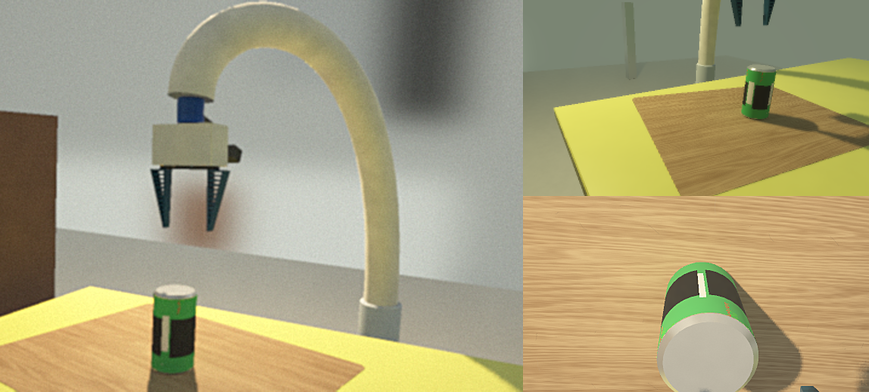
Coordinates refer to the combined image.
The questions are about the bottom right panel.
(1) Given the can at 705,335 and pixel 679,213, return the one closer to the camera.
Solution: The can at 705,335 is in front.
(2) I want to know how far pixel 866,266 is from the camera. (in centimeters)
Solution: It's 33.2 cm away.
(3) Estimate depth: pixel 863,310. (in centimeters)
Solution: The depth is 34.9 cm.
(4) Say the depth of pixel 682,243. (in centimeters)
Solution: The camera is 32.1 cm from pixel 682,243.
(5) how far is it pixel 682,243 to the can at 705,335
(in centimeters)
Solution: approx 12.6 cm
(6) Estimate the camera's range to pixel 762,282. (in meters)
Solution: I'd say 0.336 m.
